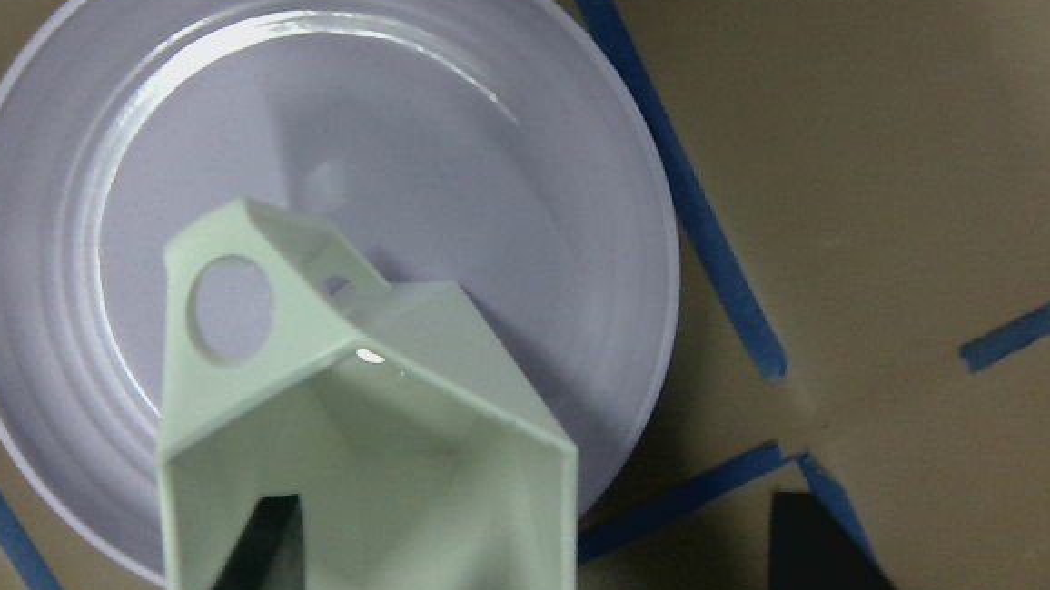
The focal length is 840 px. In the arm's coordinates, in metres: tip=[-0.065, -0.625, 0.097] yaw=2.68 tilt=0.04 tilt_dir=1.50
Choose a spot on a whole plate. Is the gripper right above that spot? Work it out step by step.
Whole plate: pixel (353, 69)
Where the gripper would land: (529, 436)
Offset right in the image ≈ -0.046 m
Offset up in the image ≈ 0.086 m
Image right, in the arm's axes = (cos(yaw), sin(yaw)) = (cos(2.68), sin(2.68)) = (-0.895, 0.445)
Image up, in the arm's axes = (-sin(yaw), cos(yaw)) = (-0.445, -0.895)
Move = offset right × image right + offset up × image up = -0.046 × (-0.895, 0.445) + 0.086 × (-0.445, -0.895) = (0.003, -0.097) m
Target = tip + move = (-0.065, -0.625) + (0.003, -0.097) = (-0.062, -0.722) m
Distance to move = √(0.003² + (-0.097)²) = 0.097 m
Lined up (within 0.02 m)? 0.097 ≥ 0.02, so no
